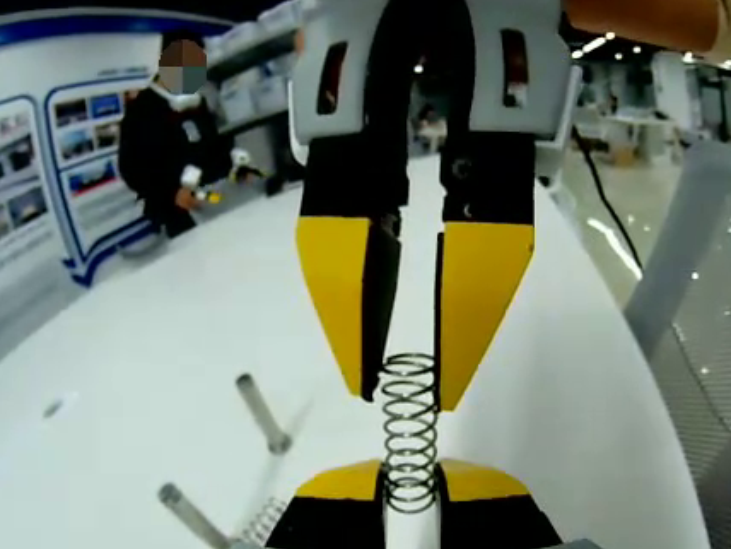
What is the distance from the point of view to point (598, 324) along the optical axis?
0.816ft

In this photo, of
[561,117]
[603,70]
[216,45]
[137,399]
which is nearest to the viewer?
[561,117]

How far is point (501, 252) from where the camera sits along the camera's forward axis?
0.243 ft

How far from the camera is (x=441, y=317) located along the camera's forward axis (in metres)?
0.080

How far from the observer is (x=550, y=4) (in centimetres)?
7.1

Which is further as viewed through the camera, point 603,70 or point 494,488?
point 603,70

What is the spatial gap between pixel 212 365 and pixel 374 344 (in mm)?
292

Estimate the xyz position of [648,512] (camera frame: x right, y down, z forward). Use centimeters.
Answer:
(13.2, 11.3, 10.4)

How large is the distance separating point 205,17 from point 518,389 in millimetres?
3642

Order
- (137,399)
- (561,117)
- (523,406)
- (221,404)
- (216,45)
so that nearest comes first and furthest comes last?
(561,117), (523,406), (221,404), (137,399), (216,45)

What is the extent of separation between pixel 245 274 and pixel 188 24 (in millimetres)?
3073

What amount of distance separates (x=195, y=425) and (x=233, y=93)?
2.890 meters

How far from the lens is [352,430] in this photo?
0.715ft

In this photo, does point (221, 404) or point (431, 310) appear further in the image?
point (431, 310)

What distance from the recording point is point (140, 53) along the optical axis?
76.27 inches

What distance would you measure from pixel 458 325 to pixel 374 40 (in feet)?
0.269

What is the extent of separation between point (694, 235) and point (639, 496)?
193 mm

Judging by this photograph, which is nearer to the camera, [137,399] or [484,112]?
[484,112]

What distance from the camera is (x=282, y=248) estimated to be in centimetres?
65.2

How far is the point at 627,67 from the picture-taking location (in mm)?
3888

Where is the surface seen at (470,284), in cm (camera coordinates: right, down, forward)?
(2.3, 0.2, 7.7)

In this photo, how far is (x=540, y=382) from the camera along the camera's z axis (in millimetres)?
214

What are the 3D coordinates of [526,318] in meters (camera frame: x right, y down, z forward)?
(0.136, 0.037, 0.283)
